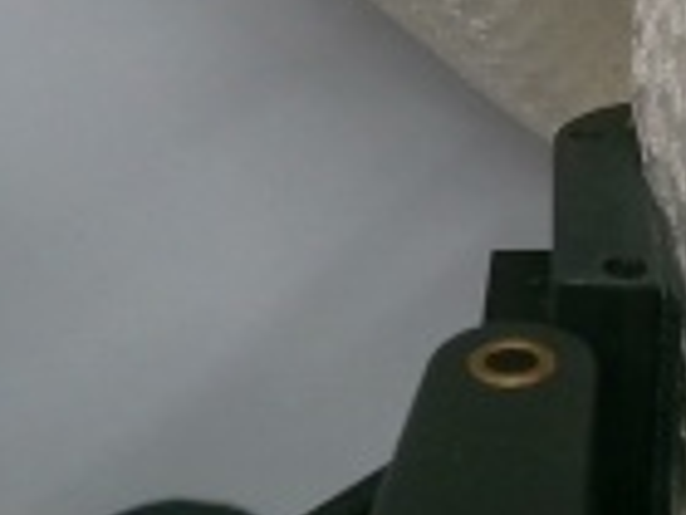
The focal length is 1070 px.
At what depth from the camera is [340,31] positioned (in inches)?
5.83

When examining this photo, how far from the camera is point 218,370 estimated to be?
0.423 feet

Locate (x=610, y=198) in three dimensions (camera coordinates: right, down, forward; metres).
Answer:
(0.021, -0.005, 0.084)

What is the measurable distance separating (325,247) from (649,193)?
0.06 metres

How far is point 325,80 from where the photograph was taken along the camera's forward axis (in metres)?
0.14

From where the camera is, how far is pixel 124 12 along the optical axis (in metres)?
0.16

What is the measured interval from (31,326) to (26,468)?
17 mm

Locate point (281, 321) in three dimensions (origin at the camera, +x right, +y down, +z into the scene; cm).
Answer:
(-0.7, 0.7, 13.0)

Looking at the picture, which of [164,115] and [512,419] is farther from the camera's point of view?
[164,115]

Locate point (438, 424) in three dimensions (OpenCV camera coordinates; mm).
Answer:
(6, 10, 67)

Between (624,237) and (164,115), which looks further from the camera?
(164,115)

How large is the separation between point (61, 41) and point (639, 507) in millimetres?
109

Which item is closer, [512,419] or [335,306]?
[512,419]

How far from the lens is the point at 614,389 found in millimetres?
77

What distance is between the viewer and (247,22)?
0.497ft

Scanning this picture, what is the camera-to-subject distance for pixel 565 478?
0.06m

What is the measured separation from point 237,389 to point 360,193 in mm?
28

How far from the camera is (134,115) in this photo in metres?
0.15

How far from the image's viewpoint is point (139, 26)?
154mm

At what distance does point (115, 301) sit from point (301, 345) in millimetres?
24

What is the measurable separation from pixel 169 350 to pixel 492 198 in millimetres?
42
